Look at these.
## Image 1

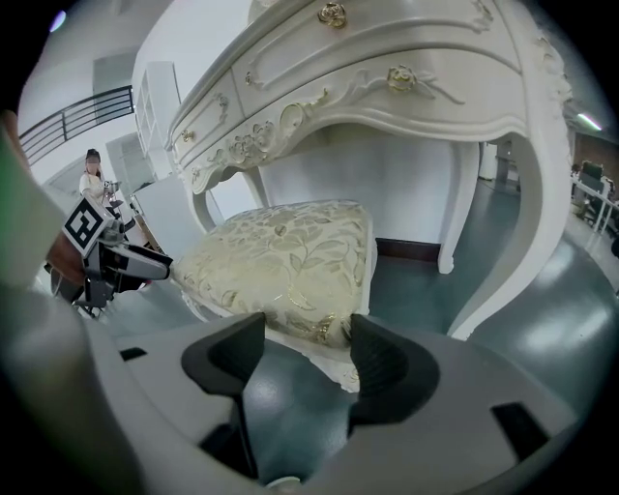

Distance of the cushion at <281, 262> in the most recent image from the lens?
approx. 12.0 cm

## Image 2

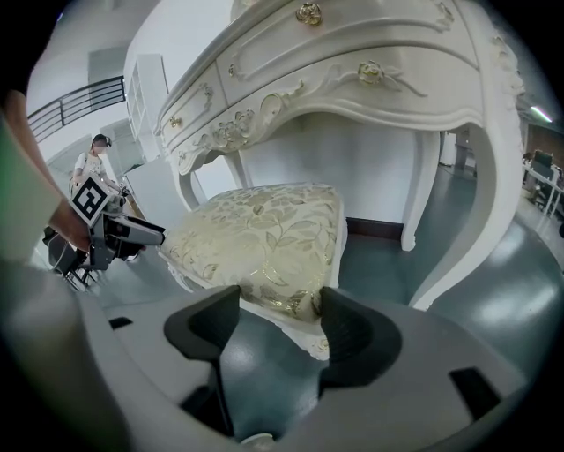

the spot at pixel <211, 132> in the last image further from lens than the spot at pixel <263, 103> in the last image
yes

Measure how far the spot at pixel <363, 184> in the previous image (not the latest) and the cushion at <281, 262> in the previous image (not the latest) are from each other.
approx. 55.4 cm

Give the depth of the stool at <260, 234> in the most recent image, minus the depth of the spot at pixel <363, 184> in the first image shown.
-41.6 cm

